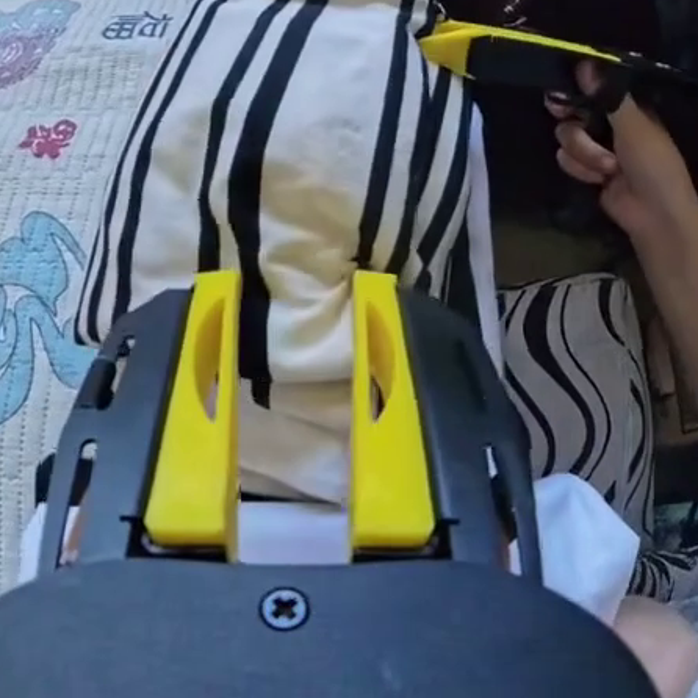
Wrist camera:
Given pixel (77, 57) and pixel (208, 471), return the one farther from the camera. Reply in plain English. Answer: Of the pair pixel (77, 57) and pixel (208, 471), the one farther out is pixel (77, 57).
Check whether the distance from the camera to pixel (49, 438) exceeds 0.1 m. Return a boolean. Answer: True
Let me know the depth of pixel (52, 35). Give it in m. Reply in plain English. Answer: The distance between the lens and pixel (52, 35) is 0.30 m.
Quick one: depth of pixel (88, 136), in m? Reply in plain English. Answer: The distance between the camera and pixel (88, 136) comes out to 0.28 m.
